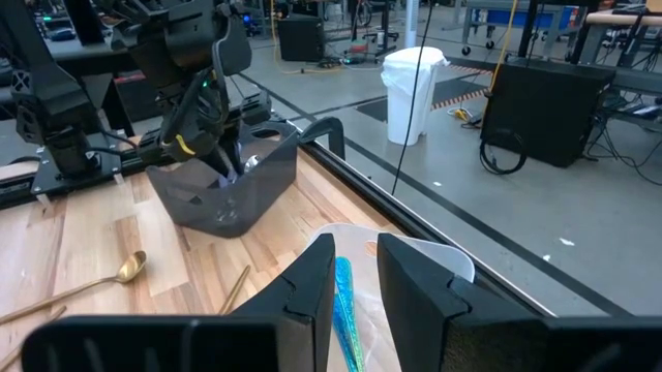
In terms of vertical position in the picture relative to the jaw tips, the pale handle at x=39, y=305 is further down.
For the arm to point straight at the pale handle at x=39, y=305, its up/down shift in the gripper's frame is 187 mm down.
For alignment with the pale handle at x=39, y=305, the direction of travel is left.
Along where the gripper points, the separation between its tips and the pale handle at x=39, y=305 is 191 mm.
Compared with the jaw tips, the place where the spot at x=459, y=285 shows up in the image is lower.
